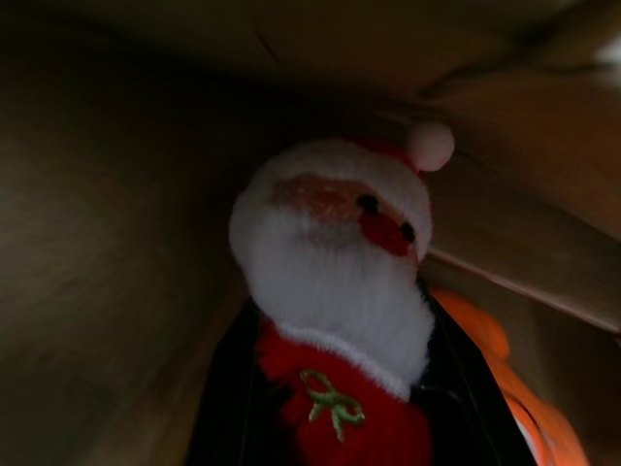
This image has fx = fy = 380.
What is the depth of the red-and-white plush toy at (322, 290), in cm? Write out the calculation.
True size ≈ 3.1 cm
Opposite edges: (250, 285), (422, 298)
Size in pixels = √((422 - 250)² + (298 - 285)²) = 172 px
Depth = focal length · true size / size in pixels = 380 · 3.1 / 172 = 6.8 cm
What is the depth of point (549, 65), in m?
0.081
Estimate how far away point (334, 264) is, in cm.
6.3
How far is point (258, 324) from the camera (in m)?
0.069
